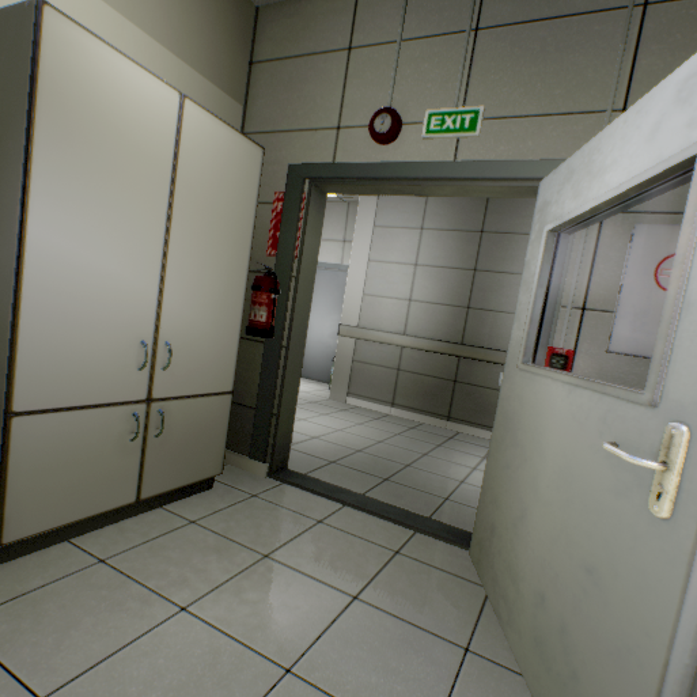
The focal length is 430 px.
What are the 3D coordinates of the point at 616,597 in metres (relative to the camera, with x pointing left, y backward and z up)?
(-0.71, -1.09, -0.66)

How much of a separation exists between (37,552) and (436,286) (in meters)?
4.99

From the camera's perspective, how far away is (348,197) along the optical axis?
302 inches

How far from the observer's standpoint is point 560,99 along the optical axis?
228 cm

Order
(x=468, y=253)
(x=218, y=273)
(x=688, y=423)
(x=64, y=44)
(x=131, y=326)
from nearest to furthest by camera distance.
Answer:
(x=688, y=423) < (x=64, y=44) < (x=131, y=326) < (x=218, y=273) < (x=468, y=253)

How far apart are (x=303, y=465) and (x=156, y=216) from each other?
2.15m

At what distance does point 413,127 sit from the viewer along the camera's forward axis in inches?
105

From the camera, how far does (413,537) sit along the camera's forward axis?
2516 mm

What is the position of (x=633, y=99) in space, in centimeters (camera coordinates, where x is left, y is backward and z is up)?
(-139, -212, 121)

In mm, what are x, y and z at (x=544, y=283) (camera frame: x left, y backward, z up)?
(-910, -1992, 298)

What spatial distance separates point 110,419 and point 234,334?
2.80ft

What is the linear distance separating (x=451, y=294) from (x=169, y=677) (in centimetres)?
511

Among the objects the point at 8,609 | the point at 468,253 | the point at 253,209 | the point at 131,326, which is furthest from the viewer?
the point at 468,253

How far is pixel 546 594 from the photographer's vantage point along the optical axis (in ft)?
4.71

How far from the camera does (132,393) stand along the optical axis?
84.1 inches

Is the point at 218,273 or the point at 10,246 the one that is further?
the point at 218,273

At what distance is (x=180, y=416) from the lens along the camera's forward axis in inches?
94.9

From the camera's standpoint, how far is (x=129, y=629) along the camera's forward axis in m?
1.53

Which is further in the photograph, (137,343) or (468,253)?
(468,253)

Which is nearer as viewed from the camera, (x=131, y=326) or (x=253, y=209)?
(x=131, y=326)

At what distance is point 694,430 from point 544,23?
2357 mm

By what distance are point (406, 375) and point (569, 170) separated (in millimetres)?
4297

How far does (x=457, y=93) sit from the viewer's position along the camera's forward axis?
2.52 meters
